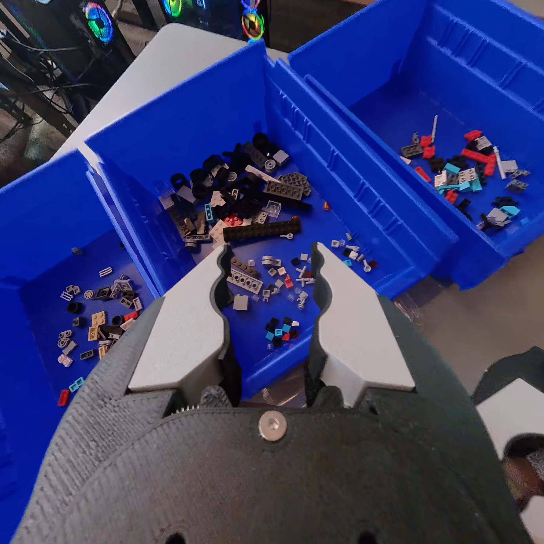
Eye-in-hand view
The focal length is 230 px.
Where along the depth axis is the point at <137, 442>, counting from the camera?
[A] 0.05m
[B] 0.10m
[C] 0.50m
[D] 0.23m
A
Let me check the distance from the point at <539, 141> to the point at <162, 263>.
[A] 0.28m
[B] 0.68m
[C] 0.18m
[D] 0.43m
D
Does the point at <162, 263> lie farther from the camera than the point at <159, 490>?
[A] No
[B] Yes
B
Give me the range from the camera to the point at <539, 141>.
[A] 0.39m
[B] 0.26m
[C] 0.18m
B
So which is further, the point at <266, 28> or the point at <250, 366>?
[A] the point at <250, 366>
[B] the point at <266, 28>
B
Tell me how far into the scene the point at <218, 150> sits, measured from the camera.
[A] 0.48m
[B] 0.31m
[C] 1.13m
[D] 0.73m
B
